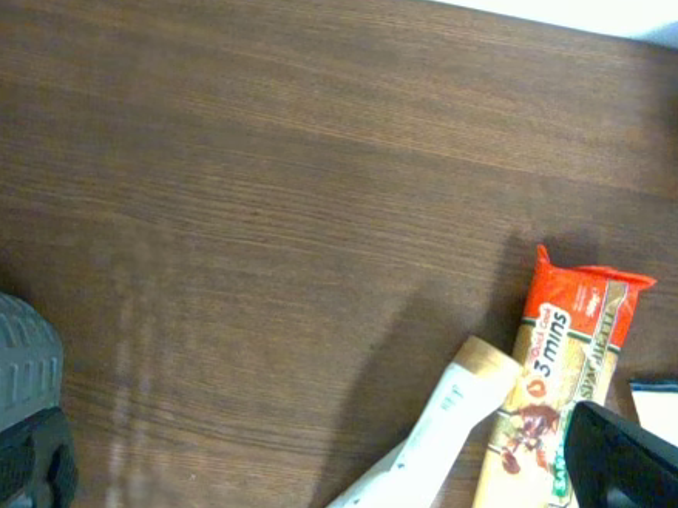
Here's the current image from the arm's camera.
> What planar move lines the claw up with the tube at (447, 439), no forward motion (metres)? Leave out the unit. Use signs: + is right and down.
(0.097, 0.227)
> What's the along-axis gap between the gripper tips and the tube at (447, 439) (metres)? Leave out the unit.
0.216
